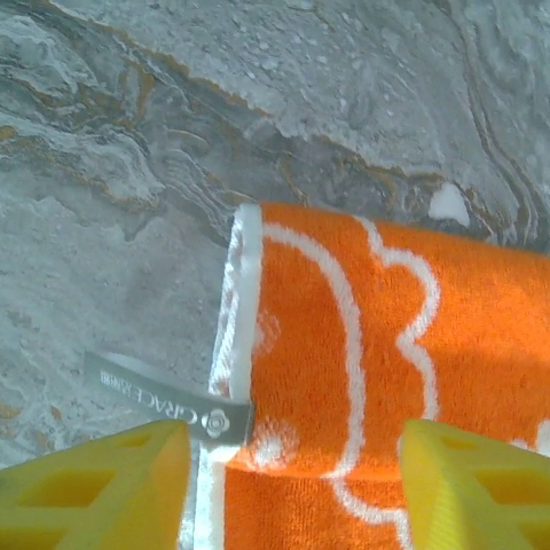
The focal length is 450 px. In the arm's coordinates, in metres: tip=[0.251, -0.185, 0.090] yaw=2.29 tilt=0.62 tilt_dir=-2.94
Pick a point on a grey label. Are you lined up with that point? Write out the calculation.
Grey label: at (162, 401)
Where the gripper would land if it went straight down: (250, 408)
Offset right in the image ≈ -0.024 m
Offset up in the image ≈ 0.001 m
Image right, in the arm's axes = (cos(yaw), sin(yaw)) = (cos(2.29), sin(2.29)) = (-0.659, 0.752)
Image up, in the arm's axes = (-sin(yaw), cos(yaw)) = (-0.752, -0.659)
Move = offset right * image right + offset up * image up = -0.024 * (-0.659, 0.752) + 0.001 * (-0.752, -0.659) = (0.015, -0.019) m
Goal = tip + move = (0.251, -0.185) + (0.015, -0.019) = (0.266, -0.204) m
Length of the move = sqrt(0.015^2 + (-0.019)^2) = 0.024 m
Lined up (within 0.02 m)? 0.024 >= 0.02, so no
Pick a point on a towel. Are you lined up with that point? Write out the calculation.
Towel: at (466, 320)
Where the gripper would land if it went straight down: (250, 408)
Offset right in the image ≈ 0.088 m
Offset up in the image ≈ 0.025 m
Image right, in the arm's axes = (cos(yaw), sin(yaw)) = (cos(2.29), sin(2.29)) = (-0.659, 0.752)
Image up, in the arm's axes = (-sin(yaw), cos(yaw)) = (-0.752, -0.659)
Move = offset right * image right + offset up * image up = 0.088 * (-0.659, 0.752) + 0.025 * (-0.752, -0.659) = (-0.077, 0.050) m
Goal = tip + move = (0.251, -0.185) + (-0.077, 0.050) = (0.174, -0.135) m
Length of the move = sqrt((-0.077)^2 + 0.050^2) = 0.092 m
Lined up (within 0.02 m)? 0.092 >= 0.02, so no
